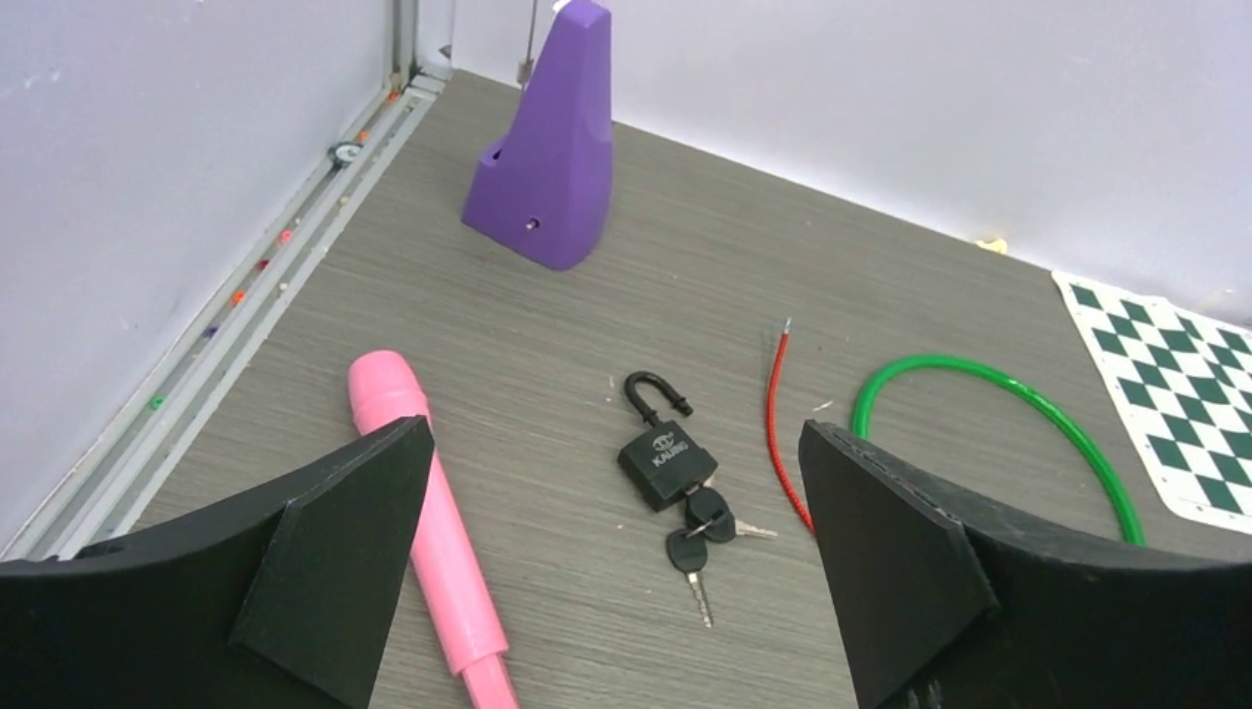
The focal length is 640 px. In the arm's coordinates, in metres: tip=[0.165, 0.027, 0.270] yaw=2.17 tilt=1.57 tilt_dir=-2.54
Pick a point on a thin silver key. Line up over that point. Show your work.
Thin silver key: pixel (684, 547)
Where the gripper would land: (496, 681)
Error right in the picture ≈ 0.115 m
Error up in the picture ≈ 0.094 m
Picture right, in the arm's axes = (cos(yaw), sin(yaw)) = (cos(2.17), sin(2.17)) = (-0.564, 0.826)
Picture up, in the arm's axes = (-sin(yaw), cos(yaw)) = (-0.826, -0.564)
Move = error right × picture right + error up × picture up = 0.115 × (-0.564, 0.826) + 0.094 × (-0.826, -0.564) = (-0.143, 0.042) m
New position = tip + move = (0.165, 0.027) + (-0.143, 0.042) = (0.022, 0.069) m
Distance to move = √((-0.143)² + 0.042²) = 0.149 m
Lined up before the move (within 0.02 m)? 0.149 ≥ 0.02, so no
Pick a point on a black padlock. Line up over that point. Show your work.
Black padlock: pixel (666, 464)
Where the gripper would land: (496, 681)
Error right in the picture ≈ 0.097 m
Error up in the picture ≈ 0.141 m
Picture right, in the arm's axes = (cos(yaw), sin(yaw)) = (cos(2.17), sin(2.17)) = (-0.564, 0.826)
Picture up, in the arm's axes = (-sin(yaw), cos(yaw)) = (-0.826, -0.564)
Move = error right × picture right + error up × picture up = 0.097 × (-0.564, 0.826) + 0.141 × (-0.826, -0.564) = (-0.171, 0.001) m
New position = tip + move = (0.165, 0.027) + (-0.171, 0.001) = (-0.006, 0.028) m
Distance to move = √((-0.171)² + 0.001²) = 0.171 m
Lined up before the move (within 0.02 m)? 0.171 ≥ 0.02, so no
